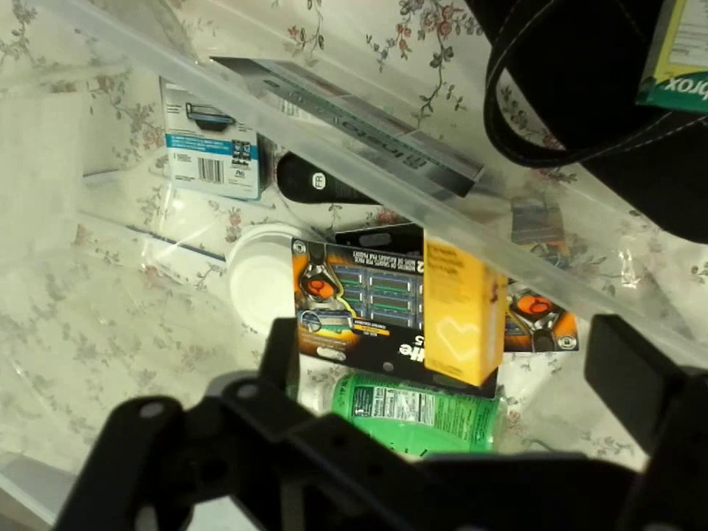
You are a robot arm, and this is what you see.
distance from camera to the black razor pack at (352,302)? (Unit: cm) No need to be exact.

about 54 cm

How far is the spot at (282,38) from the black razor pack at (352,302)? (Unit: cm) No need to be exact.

about 25 cm

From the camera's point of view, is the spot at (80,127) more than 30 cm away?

yep

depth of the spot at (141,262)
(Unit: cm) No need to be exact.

about 68 cm

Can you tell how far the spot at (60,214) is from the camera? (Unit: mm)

about 648 mm

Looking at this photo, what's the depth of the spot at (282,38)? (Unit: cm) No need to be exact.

about 48 cm

